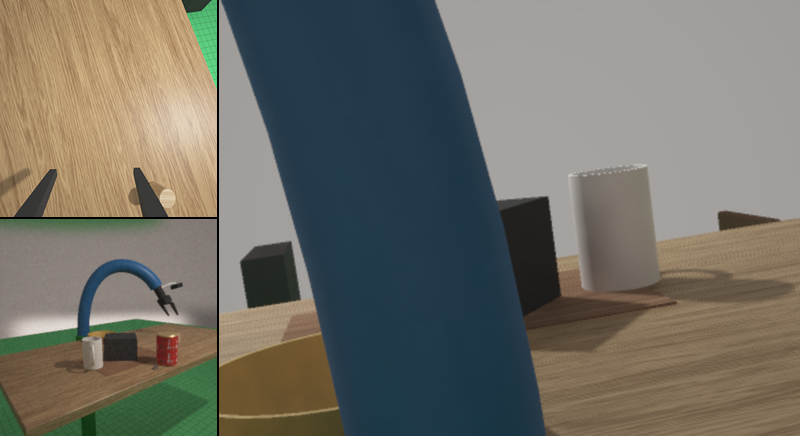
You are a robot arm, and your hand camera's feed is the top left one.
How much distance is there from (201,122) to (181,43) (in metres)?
0.178

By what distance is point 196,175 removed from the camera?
0.925 feet

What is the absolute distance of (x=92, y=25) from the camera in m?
0.297

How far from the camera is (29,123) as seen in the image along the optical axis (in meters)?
0.245

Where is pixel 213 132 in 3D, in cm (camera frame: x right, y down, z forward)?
(21.7, 4.9, 30.5)

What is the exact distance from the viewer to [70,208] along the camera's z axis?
234mm

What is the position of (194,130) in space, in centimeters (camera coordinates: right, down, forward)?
(17.2, 4.4, 29.8)

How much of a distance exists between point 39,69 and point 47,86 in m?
0.033

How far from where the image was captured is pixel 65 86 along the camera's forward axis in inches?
10.48

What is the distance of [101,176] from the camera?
25.1cm

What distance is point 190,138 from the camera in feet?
0.961

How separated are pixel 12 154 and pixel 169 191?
0.818ft

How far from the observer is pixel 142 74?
298mm

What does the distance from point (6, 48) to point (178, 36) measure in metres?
0.346

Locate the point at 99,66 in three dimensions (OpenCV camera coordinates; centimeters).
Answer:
(-1.8, -8.1, 28.4)

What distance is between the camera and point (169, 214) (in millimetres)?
260

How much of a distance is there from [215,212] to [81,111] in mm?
310
